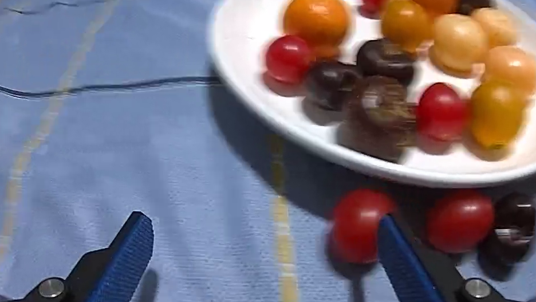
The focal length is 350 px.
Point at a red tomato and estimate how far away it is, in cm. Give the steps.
Pixel: (361, 225)
Endpoints: (345, 263), (370, 189)
Size in pixels = sqrt((370 - 345)^2 + (263 - 189)^2) = 78 px
Actual size: about 3.1 cm
Depth = focal length * actual size / size in pixels = 350 * 3.1 / 78 = 13.9 cm
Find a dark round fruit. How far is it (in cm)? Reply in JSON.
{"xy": [511, 226], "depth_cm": 11.9}
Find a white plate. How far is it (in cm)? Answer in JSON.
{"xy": [247, 36], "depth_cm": 23.6}
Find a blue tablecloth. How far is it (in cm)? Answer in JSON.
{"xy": [155, 105], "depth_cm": 21.8}
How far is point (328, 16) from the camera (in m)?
0.205
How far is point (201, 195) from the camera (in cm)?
16.9
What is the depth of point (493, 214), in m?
0.126
